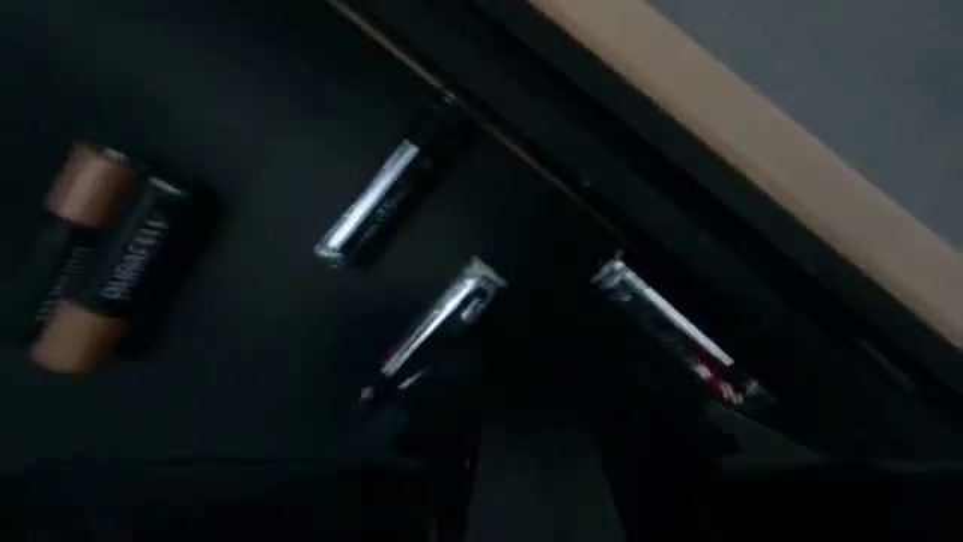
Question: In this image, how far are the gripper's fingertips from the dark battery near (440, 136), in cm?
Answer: Close to 5.2 cm.

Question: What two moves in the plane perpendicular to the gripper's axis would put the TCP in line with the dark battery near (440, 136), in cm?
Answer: Shift 2.0 cm left and 4.6 cm up.

